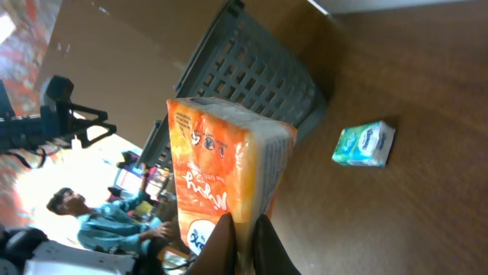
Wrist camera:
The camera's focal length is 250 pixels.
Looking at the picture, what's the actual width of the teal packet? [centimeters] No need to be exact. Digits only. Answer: 7
